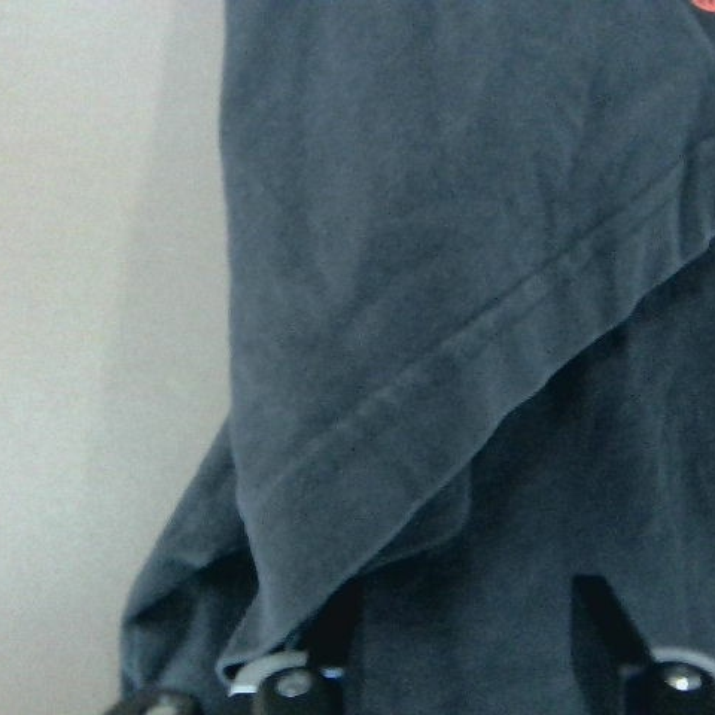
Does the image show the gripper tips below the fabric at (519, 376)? Yes.
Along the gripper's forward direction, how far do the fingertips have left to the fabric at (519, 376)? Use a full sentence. Looking down the gripper's axis, the fingertips are behind the fabric at (519, 376) by 13 mm.
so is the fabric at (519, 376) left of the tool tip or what no
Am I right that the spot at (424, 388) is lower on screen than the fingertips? No.
